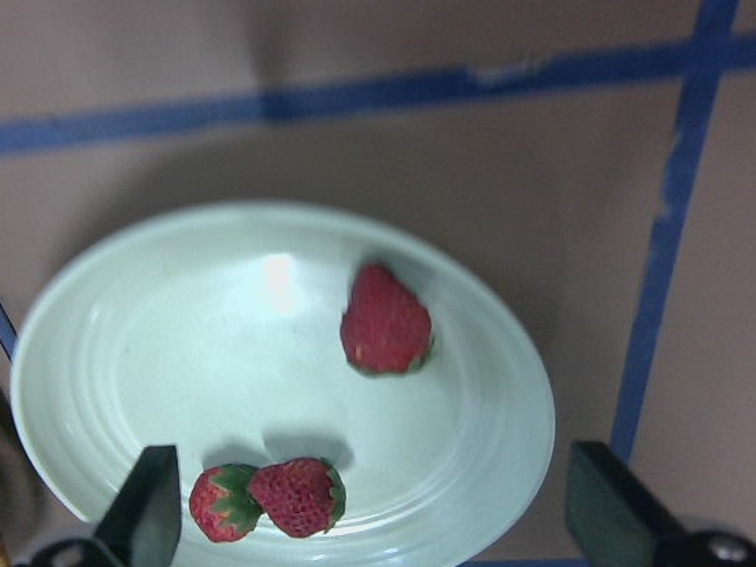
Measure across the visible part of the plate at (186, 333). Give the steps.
Physical span ≈ 18.7 cm
Edge pixels: (16, 354), (552, 444)
Span in the image = sqrt((552 - 16)^2 + (444 - 354)^2) = 544 px
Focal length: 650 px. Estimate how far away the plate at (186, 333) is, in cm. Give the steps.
Depth = focal length * physical span / span in the image = 650 * 18.7 / 544 = 22.3 cm
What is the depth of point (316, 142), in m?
0.191
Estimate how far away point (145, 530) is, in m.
0.116
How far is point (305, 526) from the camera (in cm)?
25.6
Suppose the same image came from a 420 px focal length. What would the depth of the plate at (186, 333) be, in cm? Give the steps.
Depth = focal length * physical span / span in the image = 420 * 18.7 / 544 = 14.4 cm
